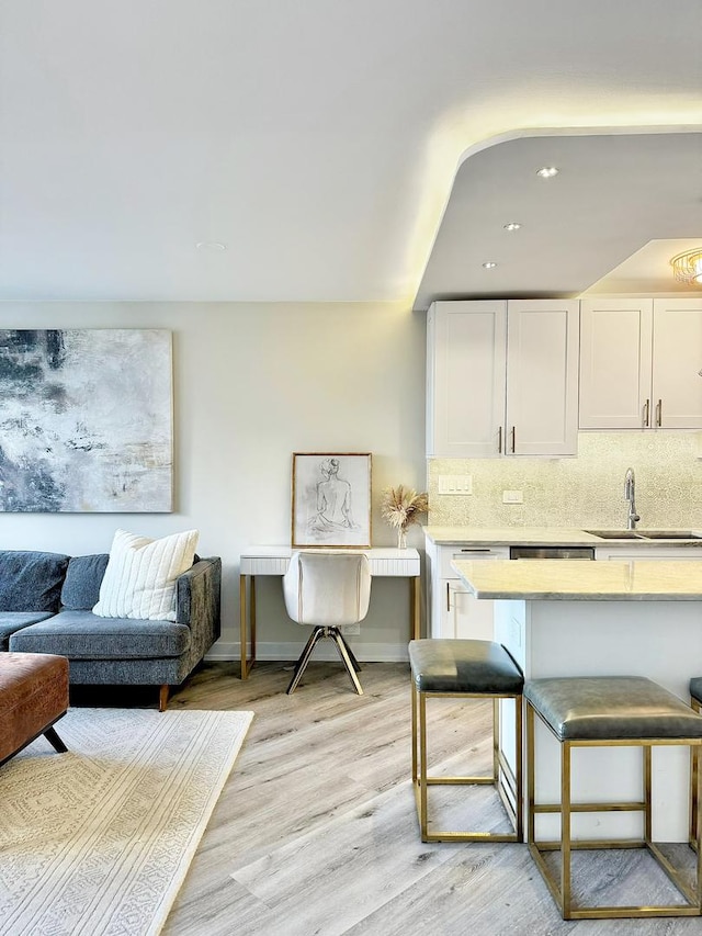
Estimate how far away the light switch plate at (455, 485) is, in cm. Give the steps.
Edges: (437, 485), (472, 485)
Actual size ≈ 24.8 cm
Apparent size = 472 - 437 = 35 px
Focal length ≈ 630 px
Depth = focal length × actual size / apparent size = 630 × 24.8 / 35 = 446.4 cm
